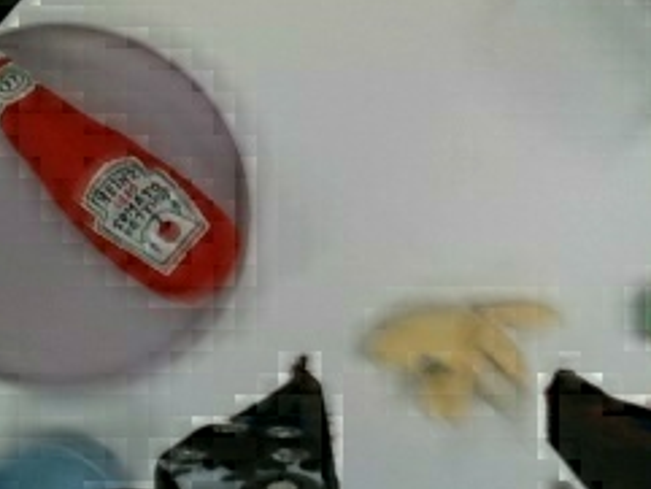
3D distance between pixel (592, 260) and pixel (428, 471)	190 millimetres
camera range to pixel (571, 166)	605 millimetres
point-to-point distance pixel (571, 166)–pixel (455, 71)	107 millimetres
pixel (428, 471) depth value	592 millimetres
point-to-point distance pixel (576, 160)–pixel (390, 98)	140 millimetres
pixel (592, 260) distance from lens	605 millimetres
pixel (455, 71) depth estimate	601 millimetres
